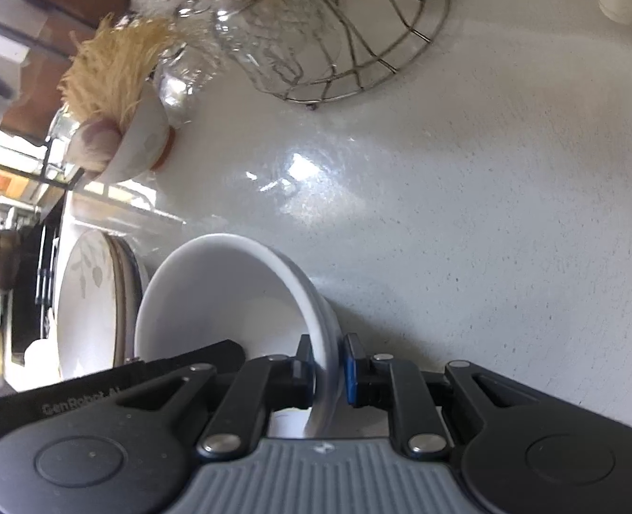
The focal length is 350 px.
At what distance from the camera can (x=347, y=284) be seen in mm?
191

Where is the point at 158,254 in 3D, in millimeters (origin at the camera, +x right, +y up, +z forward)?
(-145, 3, 299)

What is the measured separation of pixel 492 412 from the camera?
2.41 inches

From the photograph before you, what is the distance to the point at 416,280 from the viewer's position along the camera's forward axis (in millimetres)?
170

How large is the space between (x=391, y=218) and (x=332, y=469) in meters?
0.150

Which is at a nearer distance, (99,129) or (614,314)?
(614,314)

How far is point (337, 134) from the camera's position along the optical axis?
8.40 inches

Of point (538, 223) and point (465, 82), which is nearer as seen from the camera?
point (538, 223)

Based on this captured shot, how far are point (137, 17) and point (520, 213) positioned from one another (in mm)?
462

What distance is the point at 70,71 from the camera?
0.855 ft

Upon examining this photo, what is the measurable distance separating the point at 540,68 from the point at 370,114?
0.109m

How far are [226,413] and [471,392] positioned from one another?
0.055m

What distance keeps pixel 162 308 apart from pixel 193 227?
13.1cm

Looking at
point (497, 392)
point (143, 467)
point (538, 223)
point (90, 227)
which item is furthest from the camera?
point (90, 227)

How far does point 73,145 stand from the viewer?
255mm

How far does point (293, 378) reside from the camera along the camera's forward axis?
0.094m

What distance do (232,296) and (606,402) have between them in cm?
18.8

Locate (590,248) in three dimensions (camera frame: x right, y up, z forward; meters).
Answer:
(0.126, 0.004, 0.125)

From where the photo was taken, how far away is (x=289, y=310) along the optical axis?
0.164 m

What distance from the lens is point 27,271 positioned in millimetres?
873

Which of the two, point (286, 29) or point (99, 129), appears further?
point (99, 129)

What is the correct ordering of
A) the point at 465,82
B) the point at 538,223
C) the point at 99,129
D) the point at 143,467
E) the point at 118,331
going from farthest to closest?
the point at 99,129 > the point at 118,331 > the point at 465,82 > the point at 538,223 > the point at 143,467

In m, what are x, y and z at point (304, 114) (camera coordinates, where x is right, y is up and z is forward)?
(-0.008, 0.100, 0.232)
